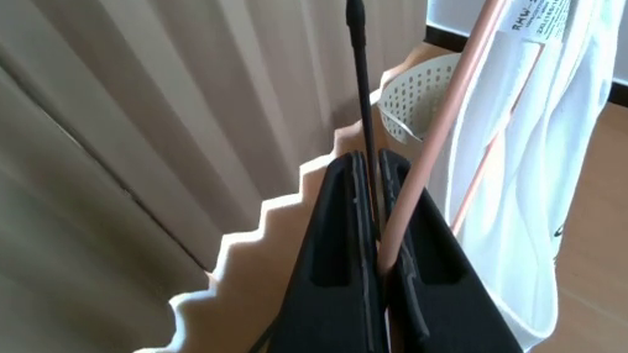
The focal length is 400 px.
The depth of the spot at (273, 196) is 132 centimetres.
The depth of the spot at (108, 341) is 107 centimetres.
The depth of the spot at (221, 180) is 112 centimetres.
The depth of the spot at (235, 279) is 130 centimetres.
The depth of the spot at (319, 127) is 132 centimetres.
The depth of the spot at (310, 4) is 104 centimetres.
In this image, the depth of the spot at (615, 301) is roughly 114 centimetres.
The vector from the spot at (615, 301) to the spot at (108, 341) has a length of 145 centimetres.
